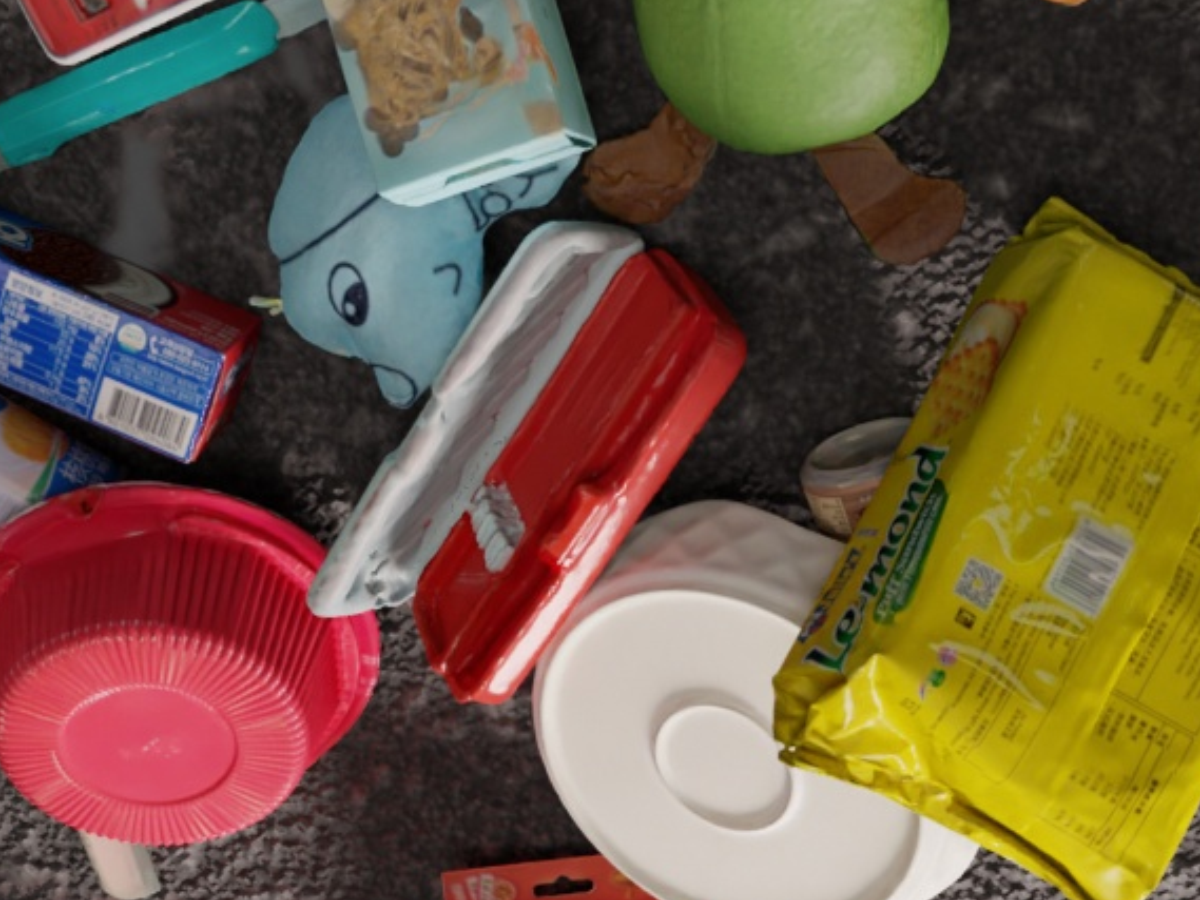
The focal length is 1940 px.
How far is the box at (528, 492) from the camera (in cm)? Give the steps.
Opposite edges: (686, 267), (430, 666)
Actual size ~ 19.1 cm
Apparent size = sqrt((686 - 430)**2 + (666 - 267)**2) = 474 px
Distance from the camera = focal length * actual size / apparent size = 1940 * 19.1 / 474 = 78.2 cm
